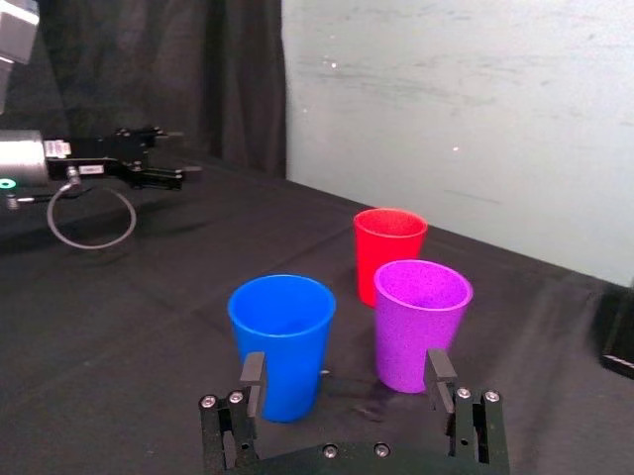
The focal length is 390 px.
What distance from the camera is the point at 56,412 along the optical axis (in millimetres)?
256

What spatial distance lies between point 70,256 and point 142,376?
0.751 feet

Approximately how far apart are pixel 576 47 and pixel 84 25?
0.865 meters

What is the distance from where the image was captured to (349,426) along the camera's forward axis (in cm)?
25.6

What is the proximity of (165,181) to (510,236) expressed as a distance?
2.112ft

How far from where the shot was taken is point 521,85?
2.208 feet

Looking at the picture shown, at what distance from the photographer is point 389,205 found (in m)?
0.922

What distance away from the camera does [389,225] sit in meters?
0.386

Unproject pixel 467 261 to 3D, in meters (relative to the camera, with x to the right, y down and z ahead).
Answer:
(0.173, 0.021, 0.462)

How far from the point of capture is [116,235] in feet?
1.601

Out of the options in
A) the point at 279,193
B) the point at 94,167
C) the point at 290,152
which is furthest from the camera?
the point at 290,152

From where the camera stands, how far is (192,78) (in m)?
0.877

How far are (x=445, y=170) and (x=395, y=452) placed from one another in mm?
761

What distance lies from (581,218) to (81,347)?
0.758 m

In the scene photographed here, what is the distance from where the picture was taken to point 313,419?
10.23 inches

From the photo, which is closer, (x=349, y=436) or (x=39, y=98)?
(x=349, y=436)

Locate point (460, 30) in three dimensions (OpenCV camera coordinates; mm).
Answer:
(254, -391, 706)

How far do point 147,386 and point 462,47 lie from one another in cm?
74.3

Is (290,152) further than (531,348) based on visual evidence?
Yes

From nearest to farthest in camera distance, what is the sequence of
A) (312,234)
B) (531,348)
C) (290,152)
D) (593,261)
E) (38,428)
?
(38,428) → (531,348) → (312,234) → (593,261) → (290,152)

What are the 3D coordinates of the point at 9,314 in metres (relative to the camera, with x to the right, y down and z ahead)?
(-0.277, 0.063, 0.344)

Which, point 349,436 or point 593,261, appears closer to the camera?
point 349,436

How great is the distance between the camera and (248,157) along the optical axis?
3.309 ft
